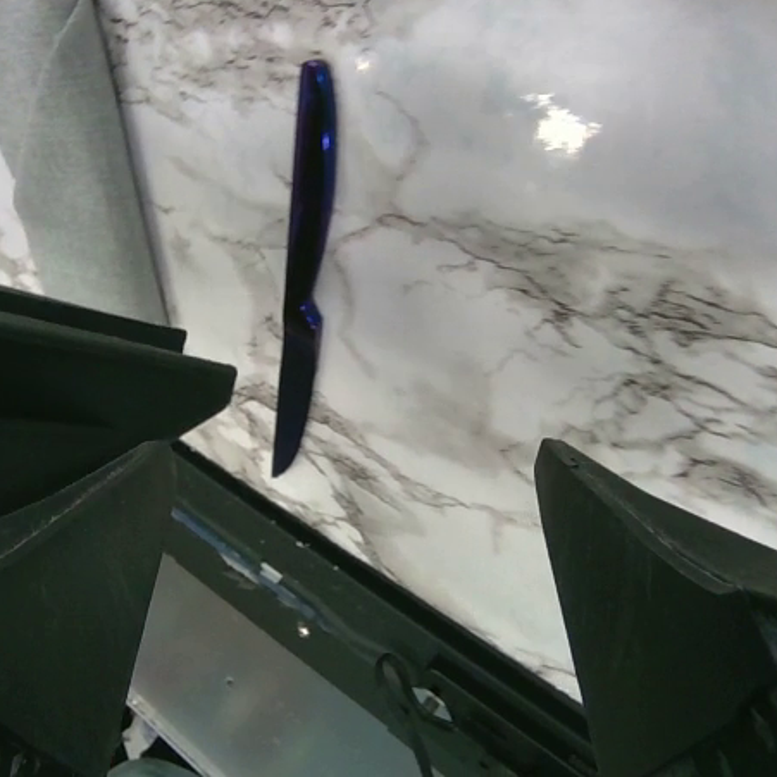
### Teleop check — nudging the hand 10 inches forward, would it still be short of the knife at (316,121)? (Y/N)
N

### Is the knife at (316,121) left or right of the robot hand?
left

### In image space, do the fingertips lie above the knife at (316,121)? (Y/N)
N

